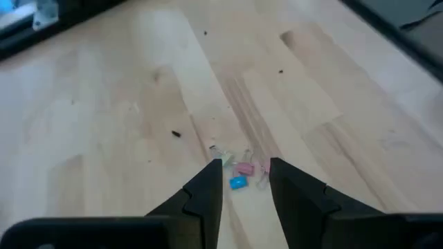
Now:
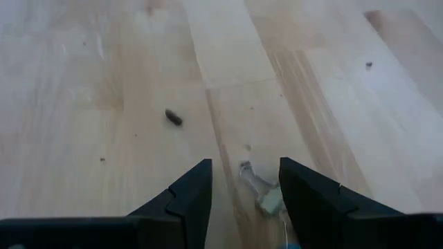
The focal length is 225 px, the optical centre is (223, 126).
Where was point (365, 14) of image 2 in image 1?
[281, 36]
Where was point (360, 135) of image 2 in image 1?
[273, 116]
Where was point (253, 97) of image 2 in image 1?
[214, 111]
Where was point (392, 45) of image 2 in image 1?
[297, 52]
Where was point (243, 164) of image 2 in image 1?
[211, 147]
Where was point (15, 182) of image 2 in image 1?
[118, 178]
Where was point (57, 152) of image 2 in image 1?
[130, 162]
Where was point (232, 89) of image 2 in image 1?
[202, 110]
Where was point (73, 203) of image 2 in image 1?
[141, 181]
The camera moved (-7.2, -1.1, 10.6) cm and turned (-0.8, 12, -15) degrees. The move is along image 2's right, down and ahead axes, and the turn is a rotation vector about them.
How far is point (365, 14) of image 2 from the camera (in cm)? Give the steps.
Same point in image 1: (281, 36)
Lens distortion: small
With the camera's turn undone = (281, 36) rotated by (0.8, -12, 15) degrees = (254, 48)
Disparity in x = 254 - 365 = -111 px
Pixels from centre = 254 - 223 = 31 px
Depth = (focal length × move right - pixels from centre × move ahead) / disparity = (225 × (-7.2) - 31 × 10.6) / (-111) = (-1620 - 328.6) / (-111) = -1948.6 / (-111) = 17.6 cm
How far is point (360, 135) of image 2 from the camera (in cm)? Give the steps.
Same point in image 1: (273, 116)
Lens distortion: small
With the camera's turn undone = (273, 116) rotated by (0.8, -12, 15) degrees = (227, 120)
Disparity in x = 227 - 360 = -133 px
Pixels from centre = 227 - 223 = 4 px
Depth = (focal length × move right - pixels from centre × move ahead) / disparity = (225 × (-7.2) - 4 × 10.6) / (-133) = (-1620 - 42.4) / (-133) = -1662.4 / (-133) = 12.5 cm
